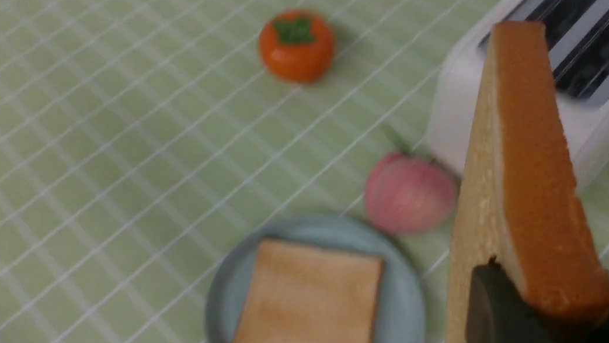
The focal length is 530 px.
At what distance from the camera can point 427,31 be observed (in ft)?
2.033

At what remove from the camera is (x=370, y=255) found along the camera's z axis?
476 mm

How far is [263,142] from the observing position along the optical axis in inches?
22.60

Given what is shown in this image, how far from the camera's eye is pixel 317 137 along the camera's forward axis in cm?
56.8

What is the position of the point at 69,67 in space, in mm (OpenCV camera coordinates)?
(-292, -129, 671)

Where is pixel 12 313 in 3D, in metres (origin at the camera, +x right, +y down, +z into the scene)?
(-0.278, 0.136, 0.516)

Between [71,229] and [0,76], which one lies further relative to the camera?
[0,76]

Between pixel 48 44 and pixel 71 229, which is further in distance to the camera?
pixel 48 44

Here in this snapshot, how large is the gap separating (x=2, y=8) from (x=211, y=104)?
0.368 m

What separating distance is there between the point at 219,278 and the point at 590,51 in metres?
0.353

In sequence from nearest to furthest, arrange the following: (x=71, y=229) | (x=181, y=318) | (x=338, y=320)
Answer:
1. (x=338, y=320)
2. (x=181, y=318)
3. (x=71, y=229)

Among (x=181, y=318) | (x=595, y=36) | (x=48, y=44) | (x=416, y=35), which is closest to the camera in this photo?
(x=595, y=36)

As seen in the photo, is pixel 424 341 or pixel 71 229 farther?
pixel 71 229

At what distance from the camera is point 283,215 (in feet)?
1.716

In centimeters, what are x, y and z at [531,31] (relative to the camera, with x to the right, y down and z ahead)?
(6.0, -3.7, 14.0)

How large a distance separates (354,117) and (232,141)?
136mm

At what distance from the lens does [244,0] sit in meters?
0.689

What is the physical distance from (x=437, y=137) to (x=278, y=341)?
218mm

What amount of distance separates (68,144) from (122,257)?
166 mm

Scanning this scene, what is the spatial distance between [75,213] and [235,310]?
214 millimetres

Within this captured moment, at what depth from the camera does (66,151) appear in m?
0.605

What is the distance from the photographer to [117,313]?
500mm

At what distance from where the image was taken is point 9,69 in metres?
0.683
